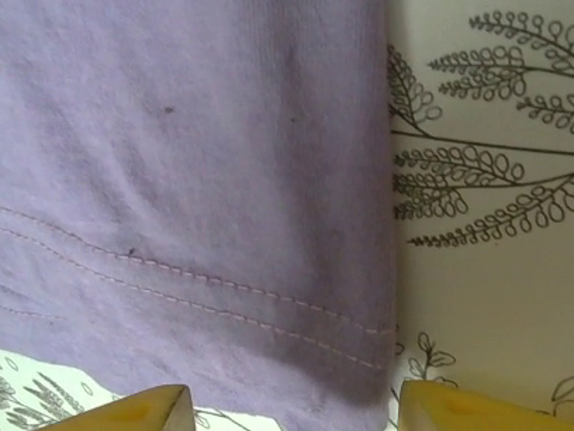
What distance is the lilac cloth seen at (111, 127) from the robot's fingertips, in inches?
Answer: 2.4
